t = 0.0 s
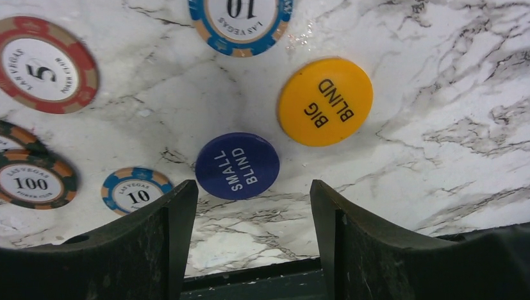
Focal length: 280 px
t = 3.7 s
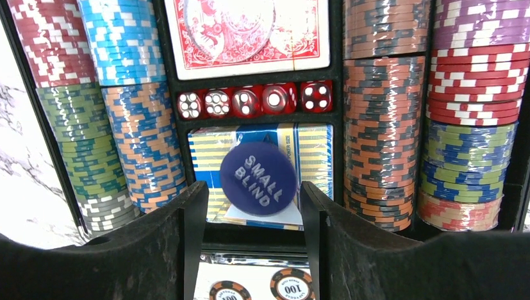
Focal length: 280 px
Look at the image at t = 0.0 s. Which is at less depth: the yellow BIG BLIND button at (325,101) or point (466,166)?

yellow BIG BLIND button at (325,101)

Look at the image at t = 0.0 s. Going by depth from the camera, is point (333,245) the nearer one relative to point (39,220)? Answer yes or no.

Yes

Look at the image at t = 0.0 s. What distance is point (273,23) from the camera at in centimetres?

11.1

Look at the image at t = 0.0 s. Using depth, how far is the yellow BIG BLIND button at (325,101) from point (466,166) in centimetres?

12.6

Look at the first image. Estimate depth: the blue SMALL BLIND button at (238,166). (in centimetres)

15.6

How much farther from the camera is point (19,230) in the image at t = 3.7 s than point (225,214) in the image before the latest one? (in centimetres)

9.2

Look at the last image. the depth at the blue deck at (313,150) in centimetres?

16.6

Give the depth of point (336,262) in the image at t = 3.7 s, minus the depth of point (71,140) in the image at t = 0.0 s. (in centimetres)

-6.2

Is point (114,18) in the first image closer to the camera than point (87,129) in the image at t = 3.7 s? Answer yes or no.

Yes

